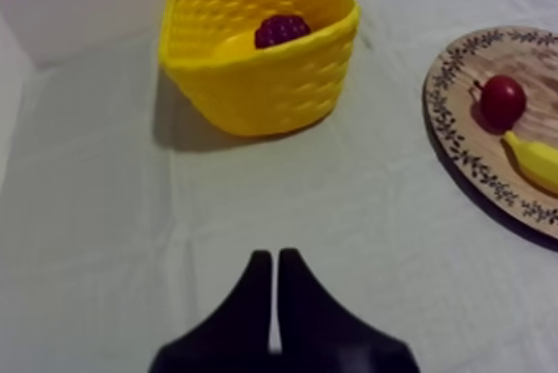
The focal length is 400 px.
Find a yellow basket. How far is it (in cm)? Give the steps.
Position in the image: (269, 87)
Edges: (159, 60), (348, 60)
Apparent span = 348 - 159 = 189 px
True span ≈ 17.3 cm
Depth = focal length · true span / apparent span = 400 · 17.3 / 189 = 36.6 cm
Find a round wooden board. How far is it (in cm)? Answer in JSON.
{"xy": [549, 82], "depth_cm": 37.7}
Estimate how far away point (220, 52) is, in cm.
51.0
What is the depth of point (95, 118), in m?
0.494
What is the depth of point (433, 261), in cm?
29.7
